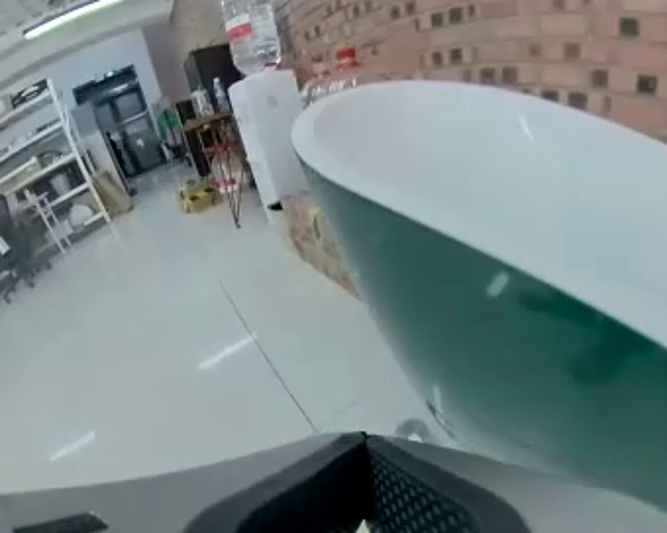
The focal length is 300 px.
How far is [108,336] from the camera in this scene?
1.33m

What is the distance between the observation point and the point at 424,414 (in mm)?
670

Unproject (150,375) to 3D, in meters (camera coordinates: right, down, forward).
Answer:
(-0.715, 0.404, 1.025)

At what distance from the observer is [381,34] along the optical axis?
960mm

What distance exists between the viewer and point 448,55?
79.3 centimetres

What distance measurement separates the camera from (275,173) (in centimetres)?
157.3

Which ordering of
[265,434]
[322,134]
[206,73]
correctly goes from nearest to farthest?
[322,134] → [265,434] → [206,73]

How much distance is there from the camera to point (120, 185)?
396.4 cm

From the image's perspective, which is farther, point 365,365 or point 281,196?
point 281,196

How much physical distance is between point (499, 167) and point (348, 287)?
0.71 meters

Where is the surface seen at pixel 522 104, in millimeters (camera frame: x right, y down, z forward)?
(465, -422, 619)

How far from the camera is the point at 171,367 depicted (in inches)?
40.73

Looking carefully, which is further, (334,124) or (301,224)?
(301,224)

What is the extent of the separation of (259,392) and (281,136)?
1.26 metres

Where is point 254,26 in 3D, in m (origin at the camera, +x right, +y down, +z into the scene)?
(-0.414, -1.179, 1.252)

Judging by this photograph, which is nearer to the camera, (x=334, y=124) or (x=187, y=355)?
(x=334, y=124)

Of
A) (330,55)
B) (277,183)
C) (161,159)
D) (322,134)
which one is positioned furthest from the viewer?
(161,159)

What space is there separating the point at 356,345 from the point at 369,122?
2.157 ft

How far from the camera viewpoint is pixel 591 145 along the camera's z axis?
51.0 cm

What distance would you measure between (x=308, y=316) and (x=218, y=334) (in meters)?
0.38

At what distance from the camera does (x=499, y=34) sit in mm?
623

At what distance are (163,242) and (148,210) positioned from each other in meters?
1.66

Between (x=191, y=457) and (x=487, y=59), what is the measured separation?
139.3 centimetres
